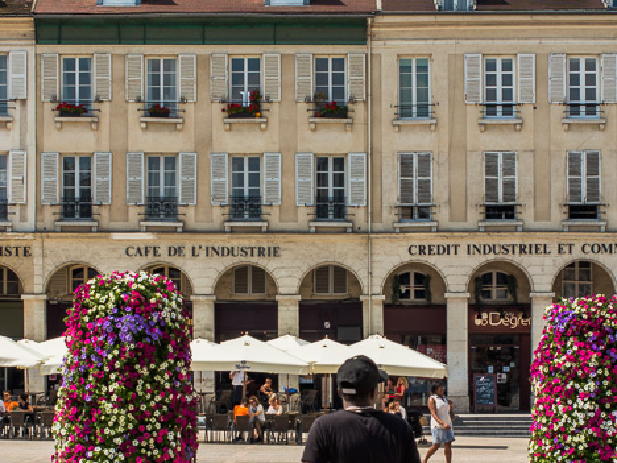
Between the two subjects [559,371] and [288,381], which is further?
[288,381]

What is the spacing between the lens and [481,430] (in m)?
43.4

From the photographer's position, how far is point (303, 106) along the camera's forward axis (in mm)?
46881

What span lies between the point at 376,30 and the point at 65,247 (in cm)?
1091

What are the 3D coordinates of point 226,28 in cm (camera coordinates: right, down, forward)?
(-236, -585, 4701)

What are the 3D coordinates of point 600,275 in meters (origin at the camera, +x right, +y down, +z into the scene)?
(8.50, 1.26, 46.55)

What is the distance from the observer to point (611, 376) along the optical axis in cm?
1702

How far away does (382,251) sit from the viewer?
46272 mm

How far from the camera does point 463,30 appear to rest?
153ft

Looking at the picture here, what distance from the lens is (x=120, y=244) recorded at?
4673 centimetres

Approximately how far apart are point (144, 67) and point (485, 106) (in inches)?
391

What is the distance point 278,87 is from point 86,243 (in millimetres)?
7127

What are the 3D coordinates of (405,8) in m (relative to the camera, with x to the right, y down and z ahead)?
(2.82, -6.44, 46.86)

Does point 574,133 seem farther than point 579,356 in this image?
Yes

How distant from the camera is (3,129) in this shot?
47268mm

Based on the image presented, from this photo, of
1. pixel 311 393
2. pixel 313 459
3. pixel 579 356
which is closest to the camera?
pixel 313 459

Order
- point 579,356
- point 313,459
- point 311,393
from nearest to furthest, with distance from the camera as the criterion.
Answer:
point 313,459, point 579,356, point 311,393

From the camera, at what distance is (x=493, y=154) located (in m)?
46.2

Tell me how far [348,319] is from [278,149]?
17.8ft

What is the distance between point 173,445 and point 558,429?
489cm

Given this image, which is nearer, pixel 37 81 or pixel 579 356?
pixel 579 356

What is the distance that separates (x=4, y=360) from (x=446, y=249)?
14144mm

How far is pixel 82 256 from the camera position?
46.7 meters
